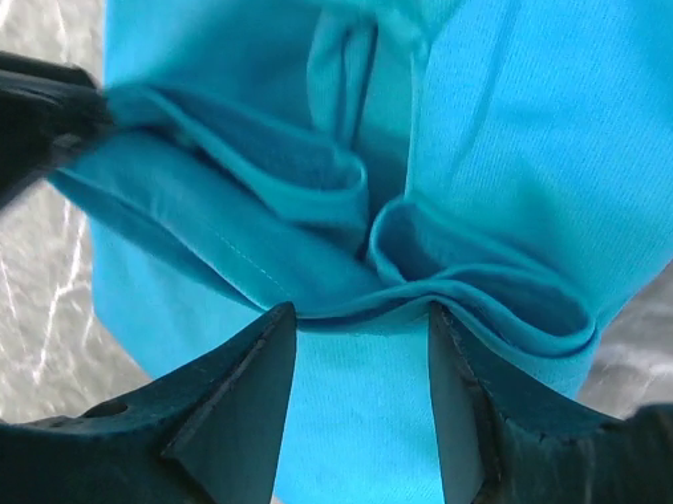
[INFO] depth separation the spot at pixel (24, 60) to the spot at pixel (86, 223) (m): 0.14
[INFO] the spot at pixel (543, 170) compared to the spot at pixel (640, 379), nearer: spot at pixel (543, 170)
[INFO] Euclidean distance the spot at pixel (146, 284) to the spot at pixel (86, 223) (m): 0.07
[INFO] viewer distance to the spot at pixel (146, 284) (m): 0.24
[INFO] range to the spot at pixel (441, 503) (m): 0.18
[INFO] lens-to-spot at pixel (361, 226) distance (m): 0.17
